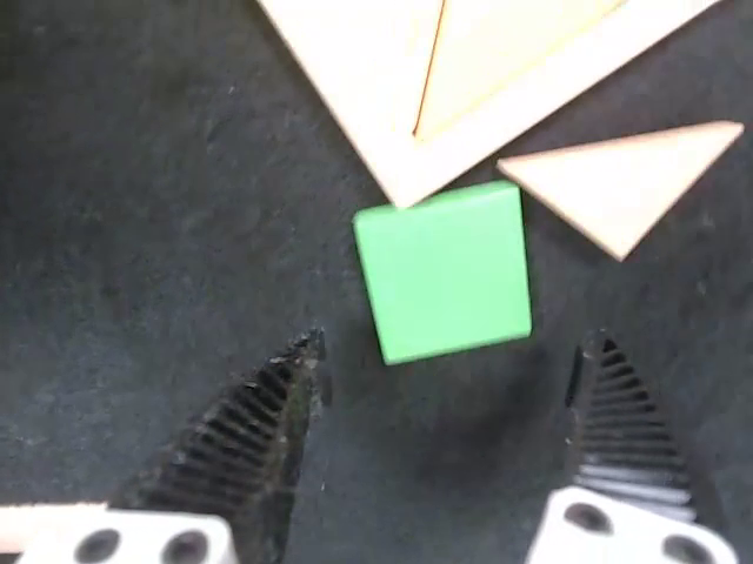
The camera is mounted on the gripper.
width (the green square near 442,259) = 3.8 cm
